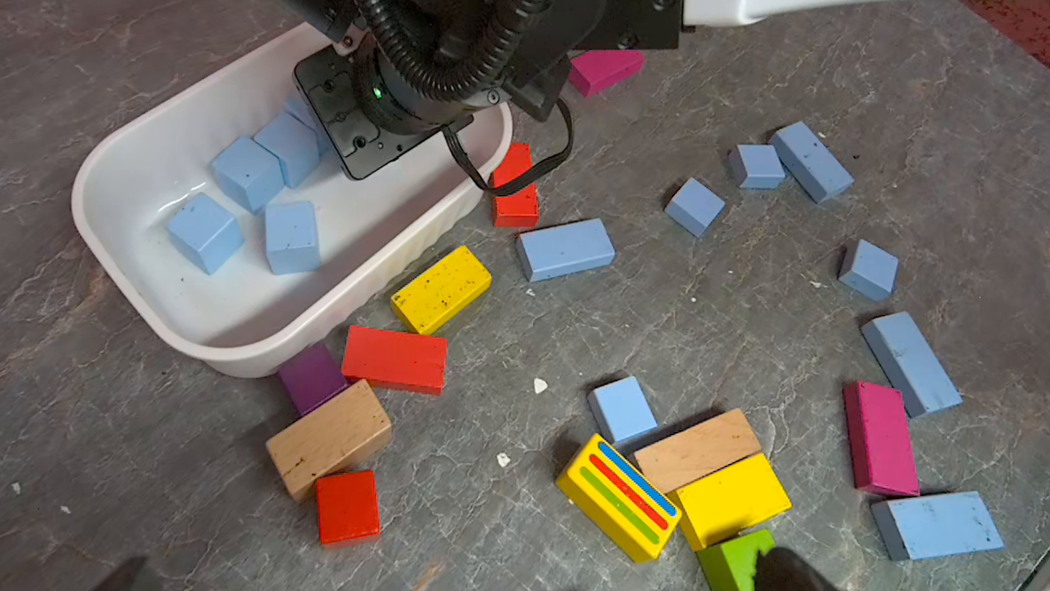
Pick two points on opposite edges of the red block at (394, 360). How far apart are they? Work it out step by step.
Real size ≈ 6.0 cm
Edges: (344, 354), (445, 366)
Size in the image = √((445 - 344)² + (366 - 354)²) = 102 px
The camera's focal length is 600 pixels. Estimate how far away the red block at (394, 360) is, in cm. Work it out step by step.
Depth = focal length × real size / size in the image = 600 × 6.0 / 102 = 35.3 cm
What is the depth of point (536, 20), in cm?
18.1
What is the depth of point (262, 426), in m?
0.340
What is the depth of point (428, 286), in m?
0.376
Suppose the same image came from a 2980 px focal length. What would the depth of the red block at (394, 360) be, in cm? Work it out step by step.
Depth = focal length × real size / size in the image = 2980 × 6.0 / 102 = 175.3 cm
